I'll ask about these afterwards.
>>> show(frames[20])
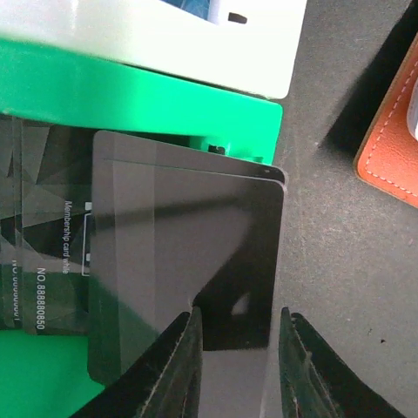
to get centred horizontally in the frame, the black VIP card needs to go right.
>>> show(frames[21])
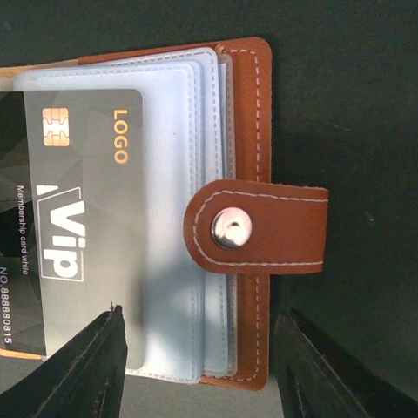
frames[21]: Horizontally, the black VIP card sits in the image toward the left.
